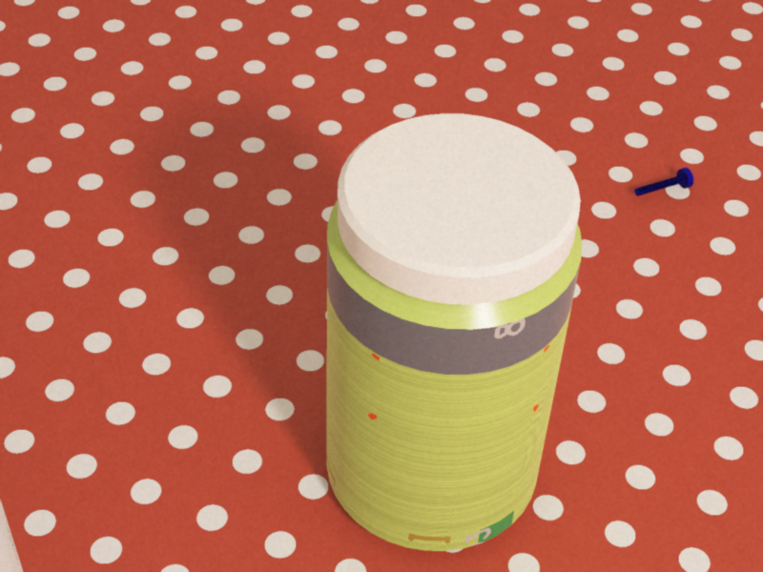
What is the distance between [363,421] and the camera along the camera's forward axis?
0.418m

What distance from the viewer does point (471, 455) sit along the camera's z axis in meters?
0.416

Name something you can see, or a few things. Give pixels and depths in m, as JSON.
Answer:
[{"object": "jar", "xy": [445, 325], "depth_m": 0.371}]

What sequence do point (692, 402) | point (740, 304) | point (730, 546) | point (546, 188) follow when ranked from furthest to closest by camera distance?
point (740, 304)
point (692, 402)
point (730, 546)
point (546, 188)

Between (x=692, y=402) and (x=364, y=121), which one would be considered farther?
(x=364, y=121)

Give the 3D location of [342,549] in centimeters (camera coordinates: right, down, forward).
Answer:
(-1.4, 9.4, 46.1)

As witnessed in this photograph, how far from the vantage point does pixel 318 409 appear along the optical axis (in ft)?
1.655

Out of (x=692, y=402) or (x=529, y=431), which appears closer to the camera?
(x=529, y=431)

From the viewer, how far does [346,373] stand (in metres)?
0.411

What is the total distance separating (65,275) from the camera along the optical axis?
1.805 ft

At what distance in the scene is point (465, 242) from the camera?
367 millimetres

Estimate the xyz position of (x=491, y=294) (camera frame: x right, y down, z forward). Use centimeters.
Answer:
(3.1, 0.2, 36.6)

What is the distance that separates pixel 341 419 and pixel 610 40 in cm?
33.2

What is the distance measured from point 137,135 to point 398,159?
25.7 cm

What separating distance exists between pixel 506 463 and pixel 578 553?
58 mm

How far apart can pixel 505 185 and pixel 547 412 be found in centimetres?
9.0

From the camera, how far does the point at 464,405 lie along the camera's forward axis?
396 millimetres

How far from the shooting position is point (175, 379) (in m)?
0.512
